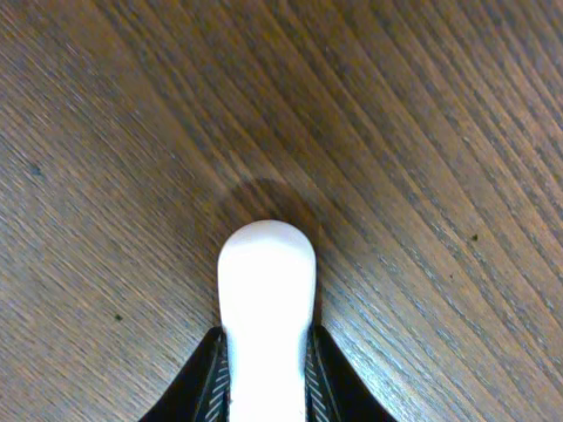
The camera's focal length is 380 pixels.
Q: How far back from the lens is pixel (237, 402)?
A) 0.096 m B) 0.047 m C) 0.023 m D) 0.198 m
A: A)
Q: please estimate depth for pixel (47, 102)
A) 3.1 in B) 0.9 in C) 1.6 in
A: A)
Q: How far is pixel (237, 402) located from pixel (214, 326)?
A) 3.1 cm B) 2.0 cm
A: B)
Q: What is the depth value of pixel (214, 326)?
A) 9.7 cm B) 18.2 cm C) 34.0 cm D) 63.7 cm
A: A)
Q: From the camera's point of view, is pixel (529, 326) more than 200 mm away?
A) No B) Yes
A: A)
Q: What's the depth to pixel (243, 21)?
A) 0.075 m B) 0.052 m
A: A)
